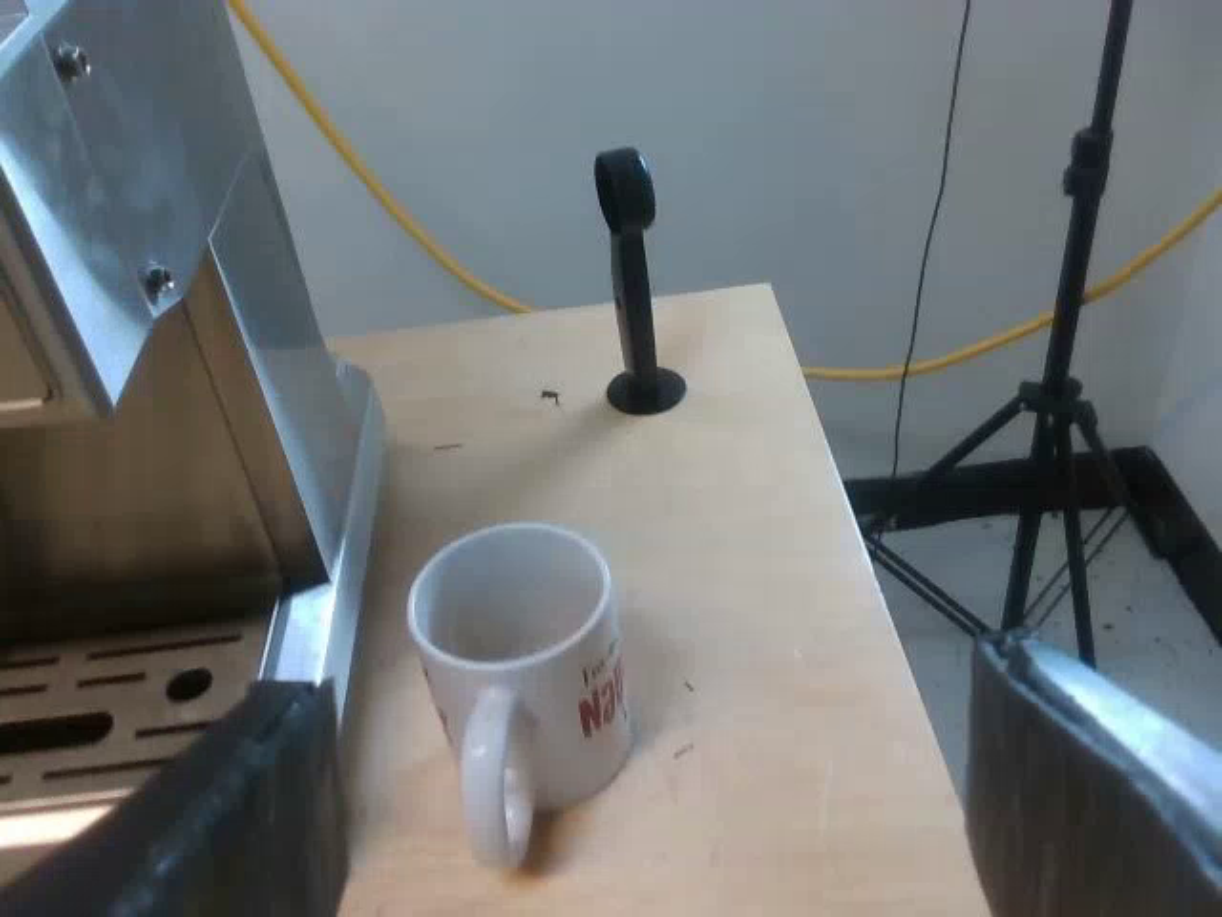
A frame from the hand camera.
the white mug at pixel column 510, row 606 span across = 3.0 inches
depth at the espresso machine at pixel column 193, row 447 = 19.3 inches
